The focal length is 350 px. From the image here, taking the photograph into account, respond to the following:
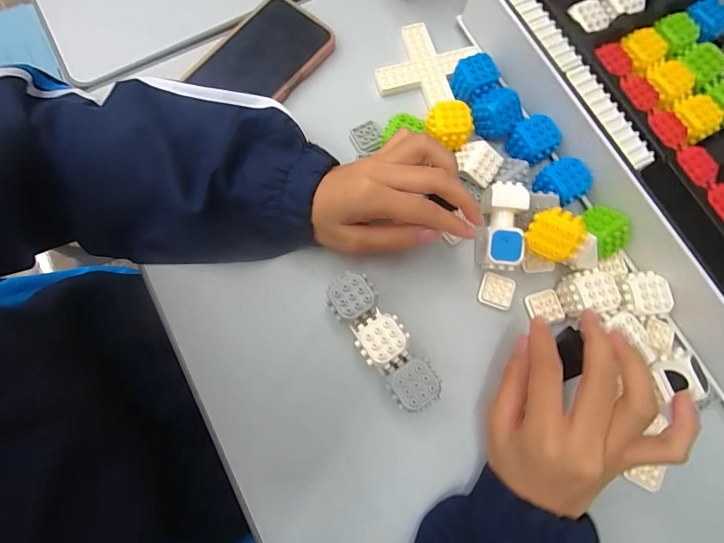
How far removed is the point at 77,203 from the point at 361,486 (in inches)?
11.87

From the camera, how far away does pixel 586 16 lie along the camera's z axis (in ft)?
0.995

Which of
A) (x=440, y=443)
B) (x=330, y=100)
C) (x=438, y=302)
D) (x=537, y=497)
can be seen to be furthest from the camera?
(x=330, y=100)

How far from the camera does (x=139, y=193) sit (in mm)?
262

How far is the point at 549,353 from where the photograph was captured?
224mm

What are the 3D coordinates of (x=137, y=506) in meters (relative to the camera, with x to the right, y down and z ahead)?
(-0.162, 0.170, 0.253)

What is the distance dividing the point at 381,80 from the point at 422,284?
201 mm

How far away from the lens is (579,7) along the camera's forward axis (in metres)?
0.305

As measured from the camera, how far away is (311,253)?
30.3 centimetres

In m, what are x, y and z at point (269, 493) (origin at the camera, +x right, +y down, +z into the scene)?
(-0.072, 0.171, 0.270)

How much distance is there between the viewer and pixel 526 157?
1.002ft

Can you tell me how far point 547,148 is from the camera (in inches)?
11.81

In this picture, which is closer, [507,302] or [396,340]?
[396,340]

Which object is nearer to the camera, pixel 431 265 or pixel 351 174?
pixel 351 174

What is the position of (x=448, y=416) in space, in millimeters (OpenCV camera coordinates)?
(68, 114, 275)

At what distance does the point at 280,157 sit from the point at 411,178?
0.353 ft

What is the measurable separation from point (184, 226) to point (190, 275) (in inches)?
2.05

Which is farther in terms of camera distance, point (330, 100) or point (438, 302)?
point (330, 100)

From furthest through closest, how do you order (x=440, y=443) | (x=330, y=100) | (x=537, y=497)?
(x=330, y=100), (x=440, y=443), (x=537, y=497)

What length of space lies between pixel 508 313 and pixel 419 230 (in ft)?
0.374

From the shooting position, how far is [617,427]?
196mm

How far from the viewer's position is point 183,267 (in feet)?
0.995

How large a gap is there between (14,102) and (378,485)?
1.251ft
